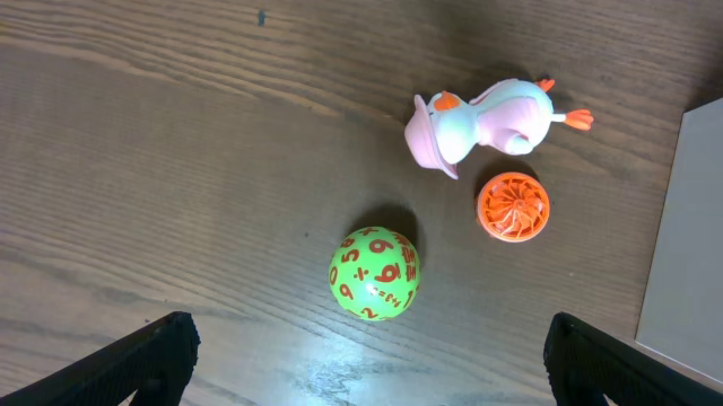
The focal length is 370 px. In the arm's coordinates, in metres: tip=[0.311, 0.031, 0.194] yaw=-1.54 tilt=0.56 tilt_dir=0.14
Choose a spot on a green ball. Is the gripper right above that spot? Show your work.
Green ball: pixel (375, 272)
Going straight down, the gripper lands at: (376, 277)
Error right in the image: about -0.001 m
Error up in the image: about 0.003 m
Image right, in the arm's axes = (cos(yaw), sin(yaw)) = (cos(-1.54), sin(-1.54)) = (0.031, -1.000)
Image up, in the arm's axes = (-sin(yaw), cos(yaw)) = (1.000, 0.031)
Move = error right * image right + error up * image up = -0.001 * (0.031, -1.000) + 0.003 * (1.000, 0.031) = (0.003, 0.001) m
New position = tip + move = (0.311, 0.031) + (0.003, 0.001) = (0.314, 0.032) m
Length of the move = sqrt(0.003^2 + 0.001^2) = 0.003 m
Lined up (within 0.02 m)? 0.003 < 0.02, so yes
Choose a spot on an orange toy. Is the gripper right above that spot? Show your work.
Orange toy: pixel (513, 201)
Going straight down, the gripper lands at: (376, 277)
Error right in the image: about 0.100 m
Error up in the image: about 0.053 m
Image right, in the arm's axes = (cos(yaw), sin(yaw)) = (cos(-1.54), sin(-1.54)) = (0.031, -1.000)
Image up, in the arm's axes = (-sin(yaw), cos(yaw)) = (1.000, 0.031)
Move = error right * image right + error up * image up = 0.100 * (0.031, -1.000) + 0.053 * (1.000, 0.031) = (0.056, -0.098) m
New position = tip + move = (0.311, 0.031) + (0.056, -0.098) = (0.367, -0.067) m
Length of the move = sqrt(0.056^2 + (-0.098)^2) = 0.113 m
Lined up (within 0.02 m)? 0.113 >= 0.02, so no
